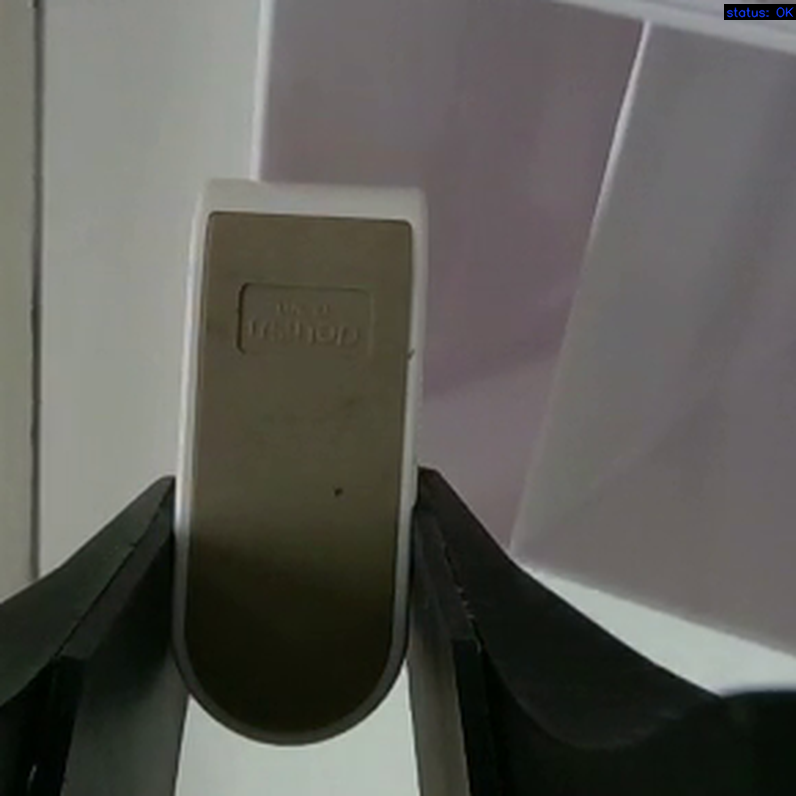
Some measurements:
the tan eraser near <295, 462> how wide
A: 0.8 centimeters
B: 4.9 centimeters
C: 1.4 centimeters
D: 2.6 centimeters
D: 2.6 centimeters
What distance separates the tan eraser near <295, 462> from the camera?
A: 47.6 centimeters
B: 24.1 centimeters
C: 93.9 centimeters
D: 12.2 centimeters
D: 12.2 centimeters
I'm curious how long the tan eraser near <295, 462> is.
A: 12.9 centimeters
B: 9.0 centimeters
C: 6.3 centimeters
C: 6.3 centimeters
